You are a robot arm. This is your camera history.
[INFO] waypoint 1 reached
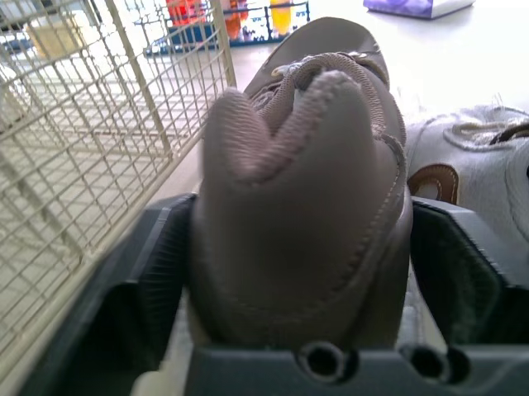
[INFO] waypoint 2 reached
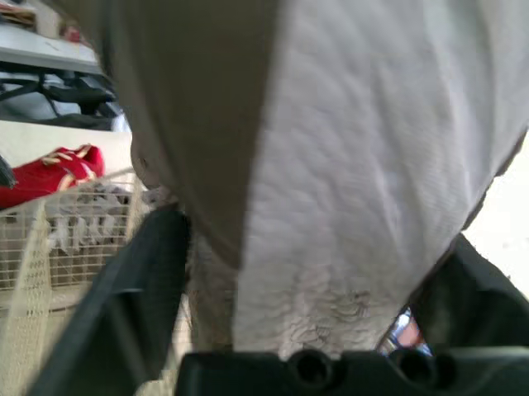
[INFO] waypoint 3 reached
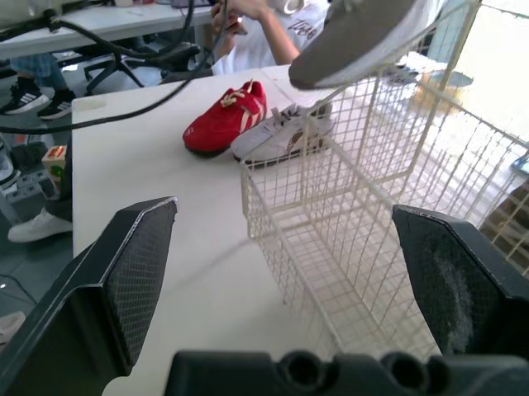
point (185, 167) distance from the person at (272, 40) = 22 in
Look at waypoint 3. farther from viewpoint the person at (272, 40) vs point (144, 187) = The person at (272, 40)
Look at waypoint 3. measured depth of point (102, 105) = 23 in
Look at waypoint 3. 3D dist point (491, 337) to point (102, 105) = 26 in
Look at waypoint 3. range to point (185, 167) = 18 in
